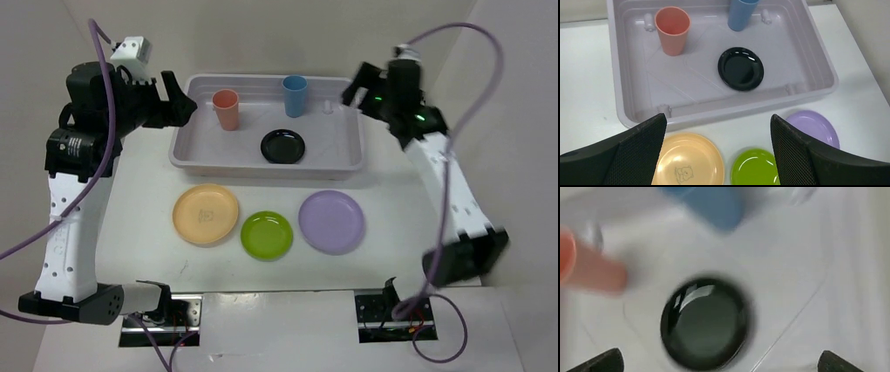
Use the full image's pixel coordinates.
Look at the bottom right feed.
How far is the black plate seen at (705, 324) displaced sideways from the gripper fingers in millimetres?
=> Maybe 38mm left.
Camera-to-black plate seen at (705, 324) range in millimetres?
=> Depth: 525mm.
